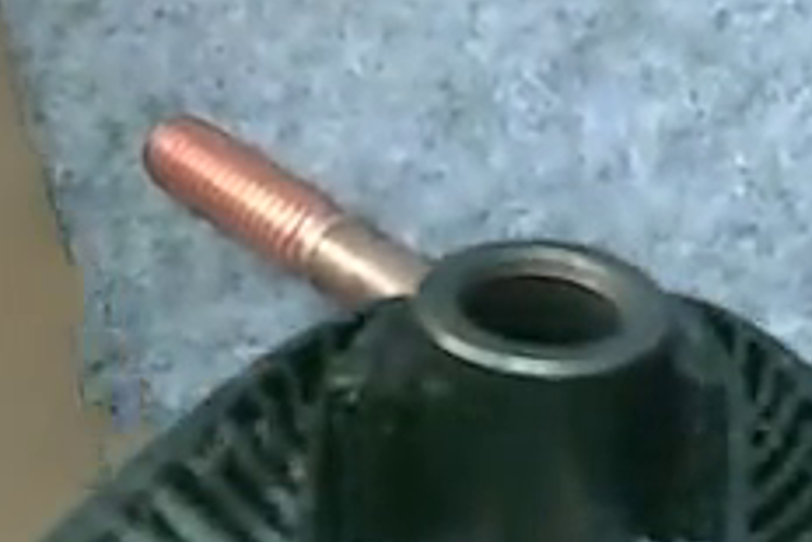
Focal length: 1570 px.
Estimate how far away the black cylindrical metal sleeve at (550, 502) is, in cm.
11.4
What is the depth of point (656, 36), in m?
0.177
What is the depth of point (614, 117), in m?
0.178
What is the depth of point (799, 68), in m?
0.171
